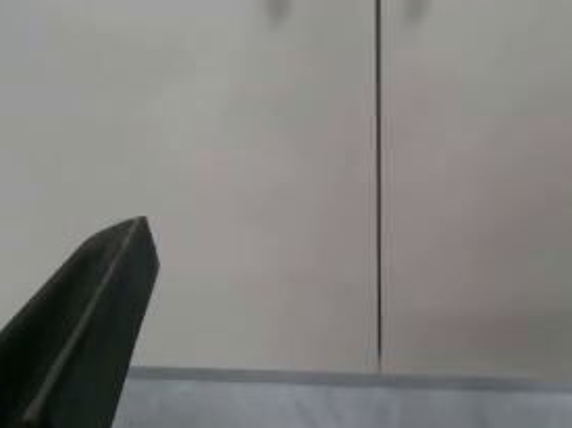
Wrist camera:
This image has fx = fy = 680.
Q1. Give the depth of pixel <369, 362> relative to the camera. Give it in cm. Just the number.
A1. 71

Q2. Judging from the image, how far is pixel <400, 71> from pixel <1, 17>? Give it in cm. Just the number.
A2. 26

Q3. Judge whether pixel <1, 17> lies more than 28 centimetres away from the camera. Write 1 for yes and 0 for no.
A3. 1

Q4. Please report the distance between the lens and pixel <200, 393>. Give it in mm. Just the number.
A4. 889

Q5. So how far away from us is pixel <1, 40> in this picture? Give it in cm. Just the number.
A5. 47

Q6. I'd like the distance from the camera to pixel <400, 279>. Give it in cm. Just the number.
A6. 61

